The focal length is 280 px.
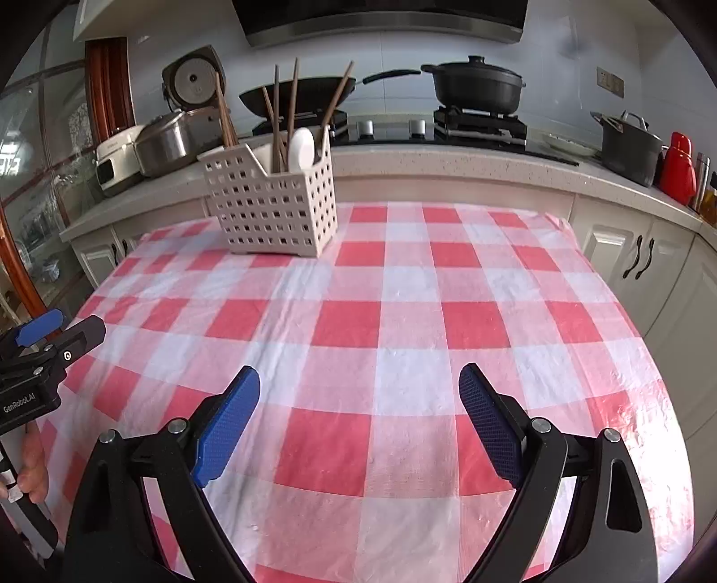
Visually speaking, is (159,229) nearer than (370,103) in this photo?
Yes

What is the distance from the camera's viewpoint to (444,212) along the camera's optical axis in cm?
41.1

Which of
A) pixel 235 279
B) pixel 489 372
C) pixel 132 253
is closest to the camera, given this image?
pixel 489 372

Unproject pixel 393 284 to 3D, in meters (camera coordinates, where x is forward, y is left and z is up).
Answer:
(0.280, -0.033, 0.012)

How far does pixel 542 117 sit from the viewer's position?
2.354 ft

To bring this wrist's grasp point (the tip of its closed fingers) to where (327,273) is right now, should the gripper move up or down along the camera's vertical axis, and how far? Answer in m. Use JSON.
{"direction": "up", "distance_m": 0.062}

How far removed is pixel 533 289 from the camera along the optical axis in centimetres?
25.7

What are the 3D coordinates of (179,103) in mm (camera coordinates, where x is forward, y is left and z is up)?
(708, 704, 755)

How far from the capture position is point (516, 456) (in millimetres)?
64

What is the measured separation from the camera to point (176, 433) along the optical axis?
6.6 cm

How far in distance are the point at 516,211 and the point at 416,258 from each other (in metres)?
0.254

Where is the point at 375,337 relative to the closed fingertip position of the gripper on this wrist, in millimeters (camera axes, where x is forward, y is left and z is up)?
(99, -11, 2)

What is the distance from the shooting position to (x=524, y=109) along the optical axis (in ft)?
2.354

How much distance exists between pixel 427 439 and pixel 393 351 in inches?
3.04

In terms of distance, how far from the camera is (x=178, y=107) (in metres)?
0.720

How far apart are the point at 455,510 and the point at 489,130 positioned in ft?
2.311

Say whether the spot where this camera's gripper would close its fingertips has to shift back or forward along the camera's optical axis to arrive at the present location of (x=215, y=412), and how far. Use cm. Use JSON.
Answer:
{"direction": "back", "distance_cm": 4.9}

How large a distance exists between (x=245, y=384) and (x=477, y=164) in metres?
0.431

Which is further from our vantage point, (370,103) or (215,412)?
(370,103)

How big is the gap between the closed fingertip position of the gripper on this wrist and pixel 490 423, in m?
0.065

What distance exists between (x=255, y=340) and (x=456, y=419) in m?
0.179

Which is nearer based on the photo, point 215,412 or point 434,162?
point 215,412

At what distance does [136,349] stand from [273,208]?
22.9cm

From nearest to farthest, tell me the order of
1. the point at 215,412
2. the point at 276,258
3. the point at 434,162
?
1. the point at 215,412
2. the point at 276,258
3. the point at 434,162

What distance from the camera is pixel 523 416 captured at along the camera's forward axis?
0.075m

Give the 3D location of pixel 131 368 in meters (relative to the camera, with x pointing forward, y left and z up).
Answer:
(0.209, 0.238, -0.075)

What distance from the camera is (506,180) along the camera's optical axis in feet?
1.251
